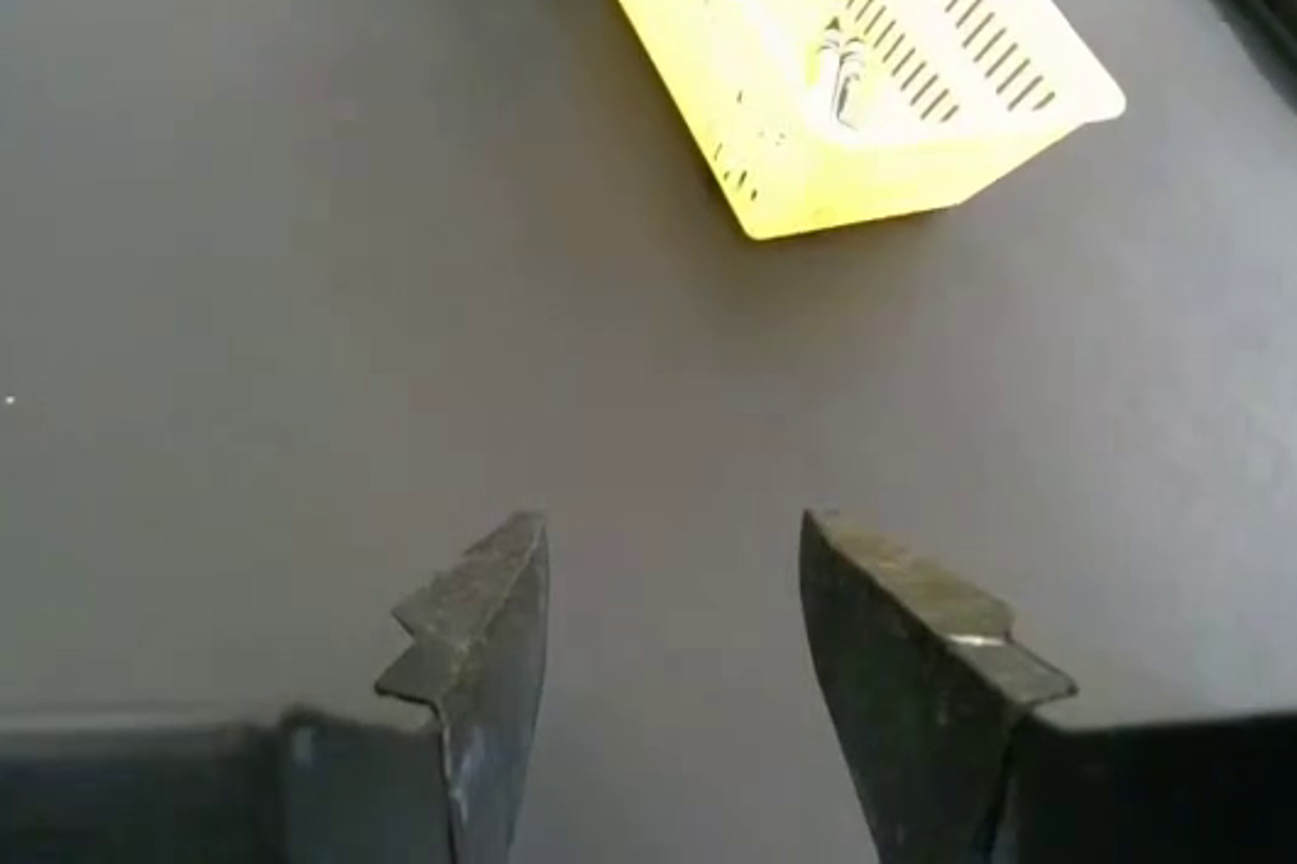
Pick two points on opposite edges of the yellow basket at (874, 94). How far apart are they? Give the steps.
Real size ≈ 12.5 cm
Edges: (681, 111), (1122, 111)
Size in pixels = 1122 − 681 = 441 px
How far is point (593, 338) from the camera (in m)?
0.21
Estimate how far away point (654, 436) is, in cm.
20.6
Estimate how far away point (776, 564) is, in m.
0.20
